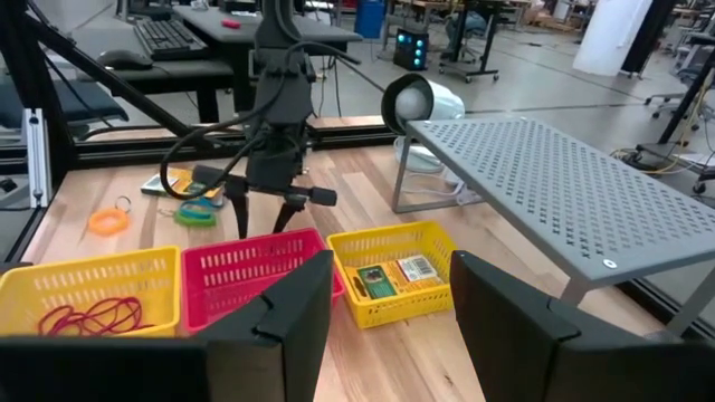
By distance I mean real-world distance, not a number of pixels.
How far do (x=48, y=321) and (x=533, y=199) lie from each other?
0.505 metres

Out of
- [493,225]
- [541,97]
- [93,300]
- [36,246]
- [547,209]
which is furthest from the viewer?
[541,97]

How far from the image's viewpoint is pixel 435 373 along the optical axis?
0.362 m

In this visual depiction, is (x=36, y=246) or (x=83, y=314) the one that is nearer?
(x=83, y=314)

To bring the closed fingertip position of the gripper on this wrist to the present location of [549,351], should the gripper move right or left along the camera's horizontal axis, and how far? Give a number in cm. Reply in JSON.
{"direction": "right", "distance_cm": 2.1}

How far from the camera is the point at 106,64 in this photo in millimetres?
862

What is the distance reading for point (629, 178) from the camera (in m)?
0.427

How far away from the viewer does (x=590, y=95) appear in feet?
14.496

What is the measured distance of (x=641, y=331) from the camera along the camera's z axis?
1.419 ft

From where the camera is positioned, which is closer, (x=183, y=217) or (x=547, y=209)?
(x=547, y=209)

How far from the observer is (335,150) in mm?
772

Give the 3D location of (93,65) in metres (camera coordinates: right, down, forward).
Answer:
(-0.399, -0.207, 0.543)

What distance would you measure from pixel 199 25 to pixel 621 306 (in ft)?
3.973

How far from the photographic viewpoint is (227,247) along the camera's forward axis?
41.0 centimetres

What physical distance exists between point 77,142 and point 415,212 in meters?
0.609

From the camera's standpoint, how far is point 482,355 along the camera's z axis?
0.277ft

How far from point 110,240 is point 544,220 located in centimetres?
52.0

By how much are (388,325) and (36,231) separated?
47.5cm

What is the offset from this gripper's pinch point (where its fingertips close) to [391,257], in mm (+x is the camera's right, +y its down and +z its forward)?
(34, 54, 371)

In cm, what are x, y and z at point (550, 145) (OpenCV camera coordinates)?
(26.2, -7.7, 49.3)

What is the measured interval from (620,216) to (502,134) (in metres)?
0.196

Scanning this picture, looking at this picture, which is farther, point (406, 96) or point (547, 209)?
point (406, 96)

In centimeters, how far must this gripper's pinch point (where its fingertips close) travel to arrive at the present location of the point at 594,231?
29.9

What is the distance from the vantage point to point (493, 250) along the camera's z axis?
1.758ft

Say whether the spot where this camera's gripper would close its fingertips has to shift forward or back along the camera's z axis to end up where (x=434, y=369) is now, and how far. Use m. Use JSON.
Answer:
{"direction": "forward", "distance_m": 0.257}

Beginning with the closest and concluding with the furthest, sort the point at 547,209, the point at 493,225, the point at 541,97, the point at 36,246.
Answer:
the point at 547,209 → the point at 36,246 → the point at 493,225 → the point at 541,97

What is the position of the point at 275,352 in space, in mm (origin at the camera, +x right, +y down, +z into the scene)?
(-13, 23, 57)
